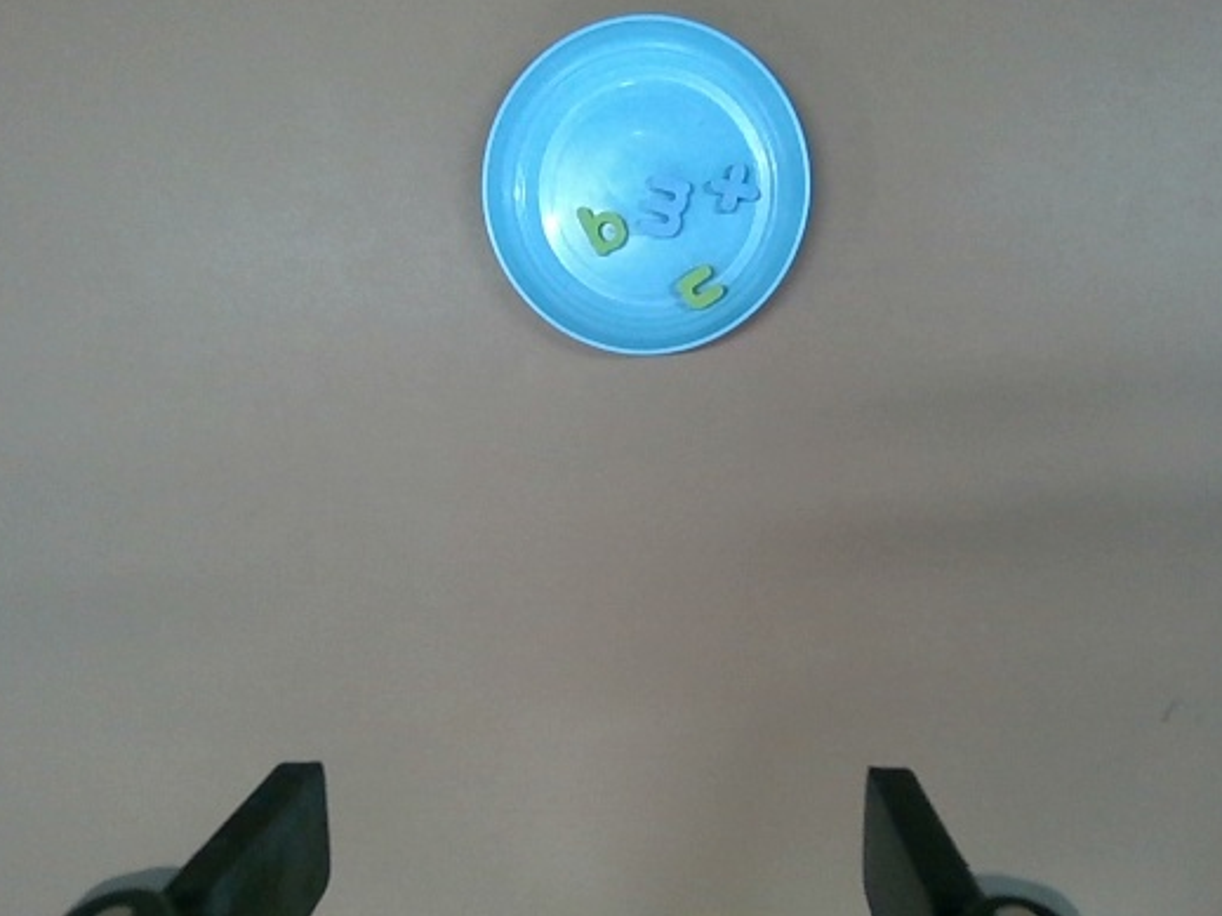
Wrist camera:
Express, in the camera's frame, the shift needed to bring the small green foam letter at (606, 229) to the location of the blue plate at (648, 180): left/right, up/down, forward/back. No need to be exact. Right 1 inch / up 1 inch / back 0 inches
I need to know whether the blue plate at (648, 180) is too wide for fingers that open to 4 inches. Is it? Yes
